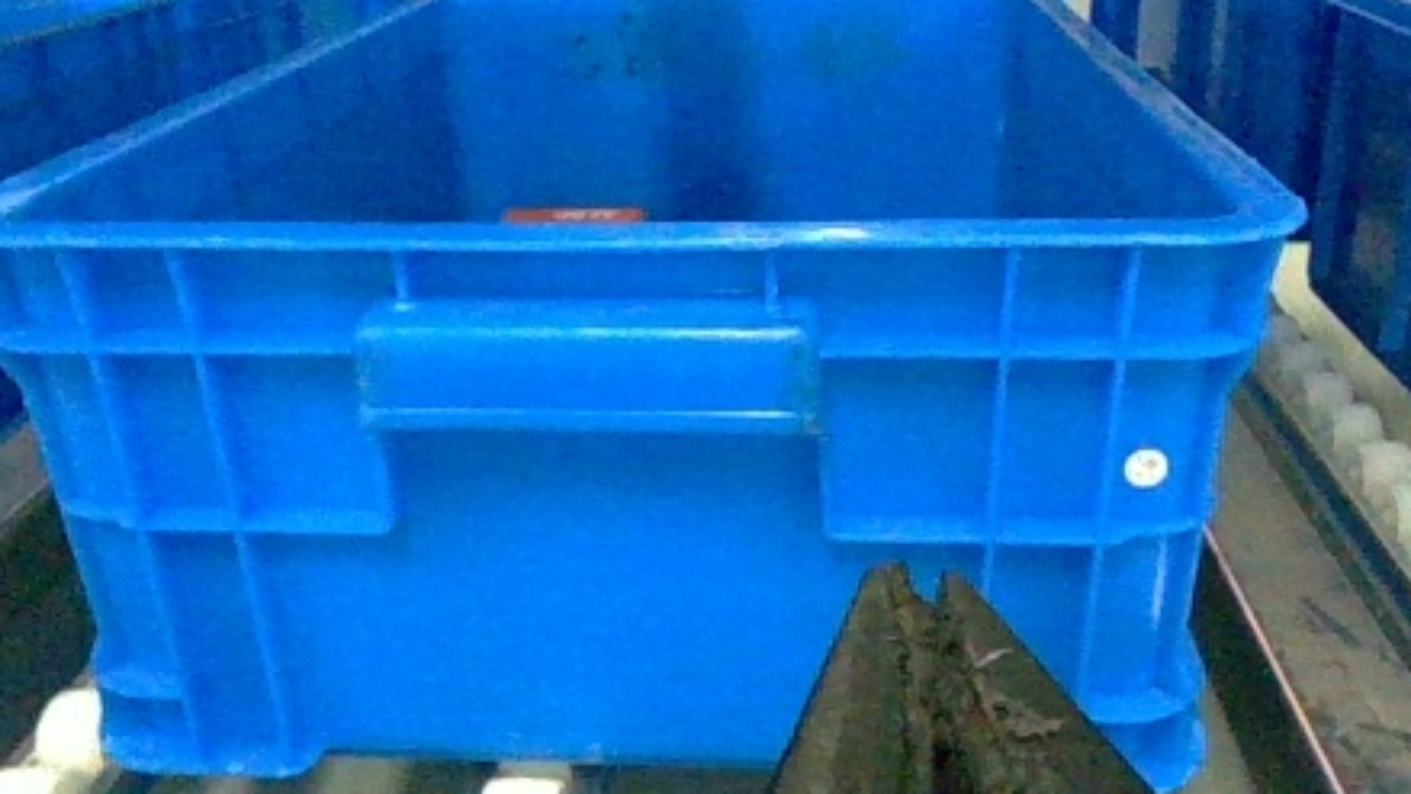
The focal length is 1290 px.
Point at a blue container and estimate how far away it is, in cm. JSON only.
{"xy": [400, 448], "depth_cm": 30.9}
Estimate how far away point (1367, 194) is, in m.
0.63
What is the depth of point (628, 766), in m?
0.36
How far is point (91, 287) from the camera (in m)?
0.30
